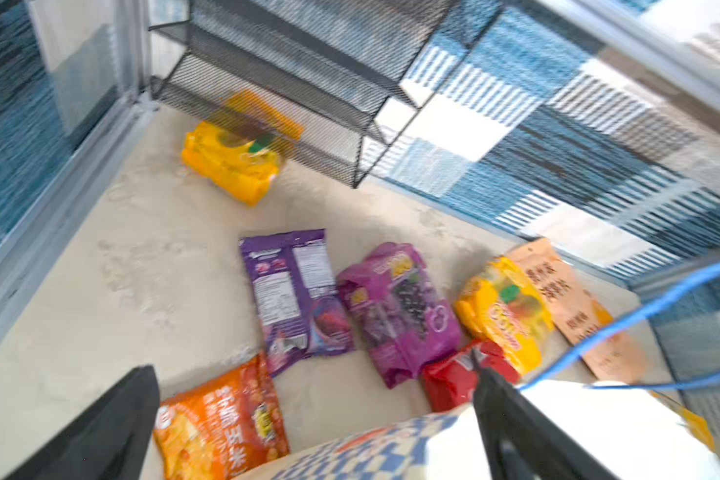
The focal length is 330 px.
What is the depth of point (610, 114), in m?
0.517
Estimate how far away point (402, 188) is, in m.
0.691
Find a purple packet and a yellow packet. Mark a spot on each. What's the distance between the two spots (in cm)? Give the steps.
Purple packet: pixel (304, 321), depth ≈ 42.8 cm
Yellow packet: pixel (503, 313), depth ≈ 52.3 cm
Difference across the image ≈ 31.7 cm
Depth difference = 52.3 − 42.8 = 9.5 cm
Total distance = √(difference across the image² + depth difference²) = √(31.7² + 9.5²) = 33.1 cm
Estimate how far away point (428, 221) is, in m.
0.653
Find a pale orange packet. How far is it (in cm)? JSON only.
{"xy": [617, 360], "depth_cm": 56.3}
